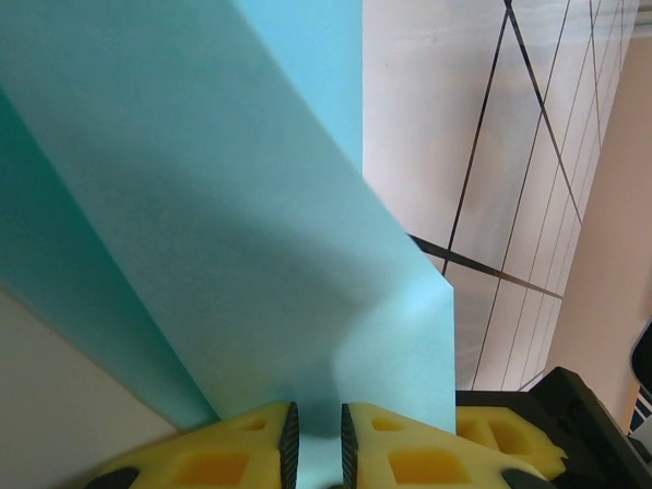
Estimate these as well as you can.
left or right the light-blue paper located at column 198, row 122 ... Left
the light-blue paper located at column 198, row 122 depth ... 0.064 metres
